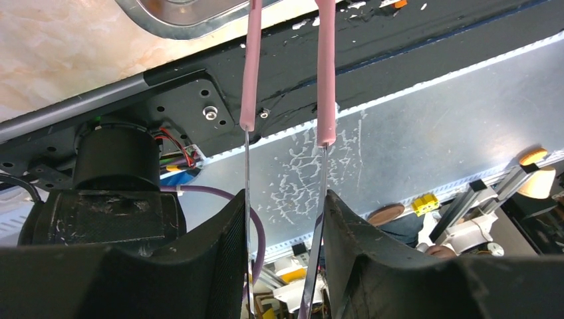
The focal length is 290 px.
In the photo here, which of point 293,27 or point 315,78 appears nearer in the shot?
point 293,27

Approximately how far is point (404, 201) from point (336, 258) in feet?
1.885

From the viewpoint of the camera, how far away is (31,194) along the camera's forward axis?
0.875 ft

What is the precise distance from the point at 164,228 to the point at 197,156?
0.139 m

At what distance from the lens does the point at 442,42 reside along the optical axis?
11.00 inches

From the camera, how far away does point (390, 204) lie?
611 millimetres

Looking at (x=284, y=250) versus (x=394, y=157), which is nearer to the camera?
(x=394, y=157)

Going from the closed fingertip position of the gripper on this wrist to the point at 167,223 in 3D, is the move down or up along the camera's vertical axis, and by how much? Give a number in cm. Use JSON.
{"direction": "down", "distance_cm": 2.2}

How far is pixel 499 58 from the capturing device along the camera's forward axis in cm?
32.3

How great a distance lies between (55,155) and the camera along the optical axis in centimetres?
25.2

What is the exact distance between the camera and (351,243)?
0.081 m

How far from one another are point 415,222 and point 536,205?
3.963 m

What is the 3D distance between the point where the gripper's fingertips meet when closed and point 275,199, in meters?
0.298

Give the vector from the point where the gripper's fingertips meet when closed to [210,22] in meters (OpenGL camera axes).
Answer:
(-0.052, 0.113, -0.046)

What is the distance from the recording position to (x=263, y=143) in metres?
0.328

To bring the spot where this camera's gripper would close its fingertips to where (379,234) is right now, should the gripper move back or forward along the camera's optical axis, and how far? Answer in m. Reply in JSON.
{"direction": "back", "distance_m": 0.059}

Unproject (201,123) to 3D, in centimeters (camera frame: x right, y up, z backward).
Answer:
(-8.1, 3.4, -27.3)

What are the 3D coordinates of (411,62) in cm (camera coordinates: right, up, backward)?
(12.6, 9.8, -28.8)

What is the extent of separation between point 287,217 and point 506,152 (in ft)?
1.482

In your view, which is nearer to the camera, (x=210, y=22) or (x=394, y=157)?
(x=210, y=22)

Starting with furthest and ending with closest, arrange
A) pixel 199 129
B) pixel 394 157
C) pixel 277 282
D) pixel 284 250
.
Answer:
1. pixel 277 282
2. pixel 284 250
3. pixel 394 157
4. pixel 199 129

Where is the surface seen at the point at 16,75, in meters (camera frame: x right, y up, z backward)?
(-0.188, 0.058, -0.198)

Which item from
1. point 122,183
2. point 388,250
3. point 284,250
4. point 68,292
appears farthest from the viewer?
point 284,250

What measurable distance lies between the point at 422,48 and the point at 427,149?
0.216 m

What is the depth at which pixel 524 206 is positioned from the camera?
3.633 m

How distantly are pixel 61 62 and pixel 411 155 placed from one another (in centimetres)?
44.1

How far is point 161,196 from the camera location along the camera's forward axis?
199 millimetres
